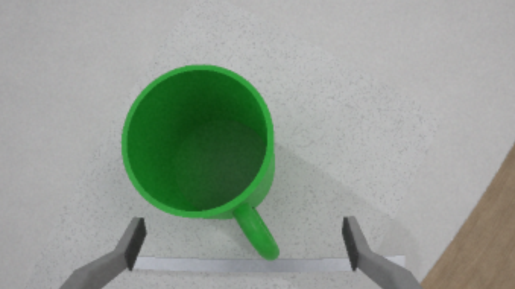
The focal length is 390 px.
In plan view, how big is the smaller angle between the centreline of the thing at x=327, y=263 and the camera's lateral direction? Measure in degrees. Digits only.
0
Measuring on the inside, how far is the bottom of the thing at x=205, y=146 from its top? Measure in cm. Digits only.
9
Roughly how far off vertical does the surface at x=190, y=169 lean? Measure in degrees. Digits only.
90
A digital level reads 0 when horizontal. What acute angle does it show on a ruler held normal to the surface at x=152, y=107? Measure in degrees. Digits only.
0
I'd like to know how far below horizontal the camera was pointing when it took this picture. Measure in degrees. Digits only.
78
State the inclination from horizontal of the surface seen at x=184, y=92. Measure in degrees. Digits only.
90
